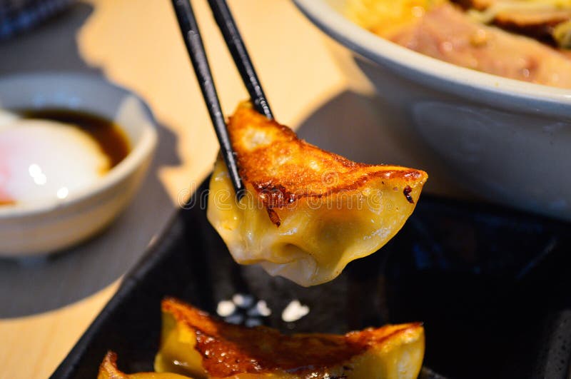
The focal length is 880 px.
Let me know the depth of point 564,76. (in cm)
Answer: ~39.2 cm
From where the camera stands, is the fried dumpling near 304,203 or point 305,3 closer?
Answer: the fried dumpling near 304,203
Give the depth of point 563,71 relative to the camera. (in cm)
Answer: ~39.5 cm
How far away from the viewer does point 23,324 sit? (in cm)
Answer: ~39.7 cm
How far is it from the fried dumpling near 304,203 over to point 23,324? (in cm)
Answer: ~17.0 cm
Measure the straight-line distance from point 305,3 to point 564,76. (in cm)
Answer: ~12.2 cm
